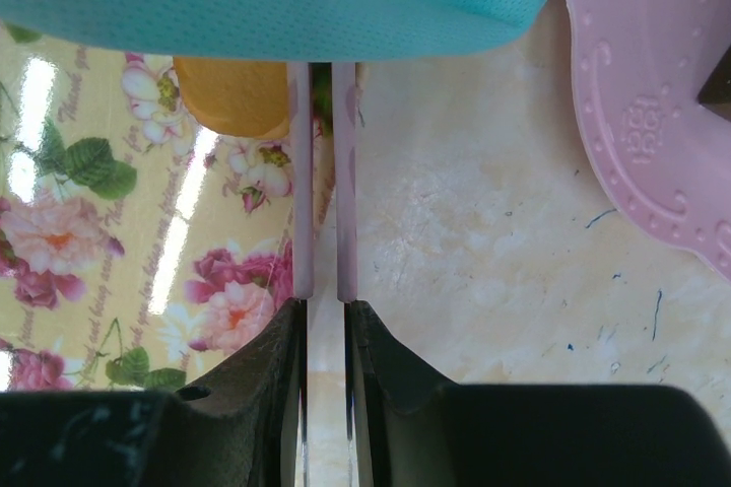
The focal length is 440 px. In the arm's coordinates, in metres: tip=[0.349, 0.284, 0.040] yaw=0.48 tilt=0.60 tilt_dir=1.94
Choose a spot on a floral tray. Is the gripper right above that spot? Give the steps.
Floral tray: pixel (101, 215)
Going straight down, the gripper lands at: (327, 285)
Offset right in the image ≈ -0.076 m
Offset up in the image ≈ 0.029 m
Image right, in the arm's axes = (cos(yaw), sin(yaw)) = (cos(0.48), sin(0.48)) = (0.887, 0.462)
Image up, in the arm's axes = (-sin(yaw), cos(yaw)) = (-0.462, 0.887)
Move = offset right × image right + offset up × image up = -0.076 × (0.887, 0.462) + 0.029 × (-0.462, 0.887) = (-0.081, -0.009) m
New position = tip + move = (0.349, 0.284) + (-0.081, -0.009) = (0.268, 0.275) m
Distance to move = √((-0.081)² + (-0.009)²) = 0.081 m
Lined up (within 0.02 m)? 0.081 ≥ 0.02, so no
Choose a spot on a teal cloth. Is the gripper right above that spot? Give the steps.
Teal cloth: pixel (370, 40)
Going straight down, the gripper lands at: (327, 285)
Offset right in the image ≈ 0.006 m
Offset up in the image ≈ 0.076 m
Image right, in the arm's axes = (cos(yaw), sin(yaw)) = (cos(0.48), sin(0.48)) = (0.887, 0.462)
Image up, in the arm's axes = (-sin(yaw), cos(yaw)) = (-0.462, 0.887)
Move = offset right × image right + offset up × image up = 0.006 × (0.887, 0.462) + 0.076 × (-0.462, 0.887) = (-0.030, 0.070) m
New position = tip + move = (0.349, 0.284) + (-0.030, 0.070) = (0.319, 0.354) m
Distance to move = √((-0.030)² + 0.070²) = 0.076 m
Lined up (within 0.02 m)? 0.076 ≥ 0.02, so no
